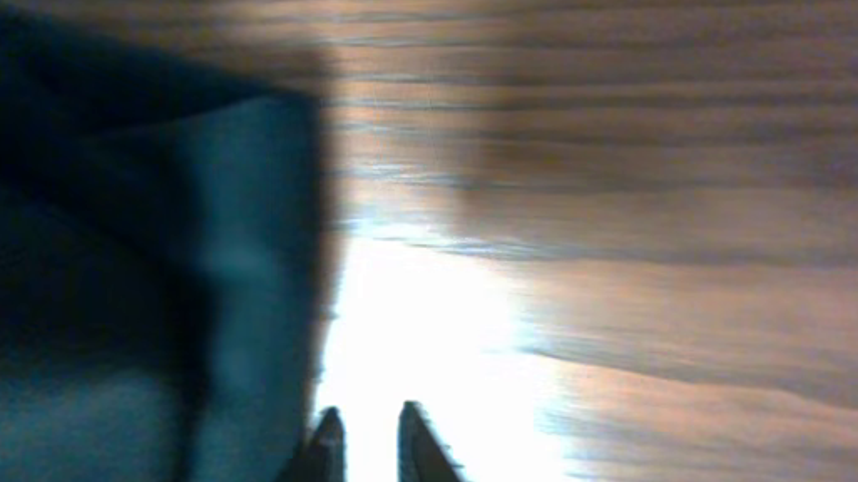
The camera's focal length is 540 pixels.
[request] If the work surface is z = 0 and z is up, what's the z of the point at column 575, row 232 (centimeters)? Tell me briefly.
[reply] Its height is 0.0cm.
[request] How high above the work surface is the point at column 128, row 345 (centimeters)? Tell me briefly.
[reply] It's 2.4cm up.
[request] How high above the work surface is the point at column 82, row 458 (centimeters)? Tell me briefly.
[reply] Its height is 2.9cm.
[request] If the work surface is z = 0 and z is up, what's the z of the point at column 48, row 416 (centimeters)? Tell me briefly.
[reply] Its height is 3.7cm.
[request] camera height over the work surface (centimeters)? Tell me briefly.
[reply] It's 13.5cm up.
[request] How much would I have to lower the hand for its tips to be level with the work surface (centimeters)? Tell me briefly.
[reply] The tips are 5.4cm up.
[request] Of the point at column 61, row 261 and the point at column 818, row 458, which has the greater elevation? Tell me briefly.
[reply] It's the point at column 61, row 261.
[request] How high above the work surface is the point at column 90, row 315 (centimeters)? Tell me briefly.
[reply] Its height is 2.8cm.
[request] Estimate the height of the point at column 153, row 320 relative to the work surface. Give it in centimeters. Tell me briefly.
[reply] It's 1.7cm up.
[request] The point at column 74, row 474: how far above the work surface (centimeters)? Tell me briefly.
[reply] Its height is 2.9cm.
